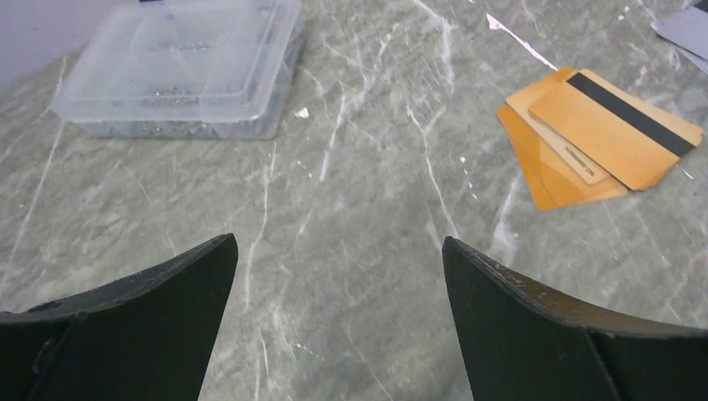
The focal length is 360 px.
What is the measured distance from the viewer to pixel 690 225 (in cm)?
20.2

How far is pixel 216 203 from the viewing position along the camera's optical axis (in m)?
0.281

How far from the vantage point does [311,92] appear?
0.312 meters

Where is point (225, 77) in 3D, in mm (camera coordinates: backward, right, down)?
(-281, -100, -98)

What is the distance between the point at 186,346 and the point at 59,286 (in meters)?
0.249

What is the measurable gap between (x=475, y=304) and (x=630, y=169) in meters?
0.179

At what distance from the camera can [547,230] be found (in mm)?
218

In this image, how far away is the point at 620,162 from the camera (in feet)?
0.727

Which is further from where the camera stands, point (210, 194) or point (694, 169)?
point (210, 194)

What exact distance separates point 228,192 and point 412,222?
145 millimetres

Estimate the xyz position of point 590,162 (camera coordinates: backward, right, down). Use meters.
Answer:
(-0.228, 0.151, -0.026)

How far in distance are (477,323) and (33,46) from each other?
54.3cm

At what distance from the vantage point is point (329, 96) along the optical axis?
30.5cm

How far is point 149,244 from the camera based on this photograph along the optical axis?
0.278 m

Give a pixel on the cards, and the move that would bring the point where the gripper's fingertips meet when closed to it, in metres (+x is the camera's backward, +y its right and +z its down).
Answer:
[608,127], offset (-0.084, 0.173, -0.067)

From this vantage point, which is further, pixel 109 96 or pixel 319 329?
pixel 109 96

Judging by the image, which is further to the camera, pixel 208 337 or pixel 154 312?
pixel 208 337

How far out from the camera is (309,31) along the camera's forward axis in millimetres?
349
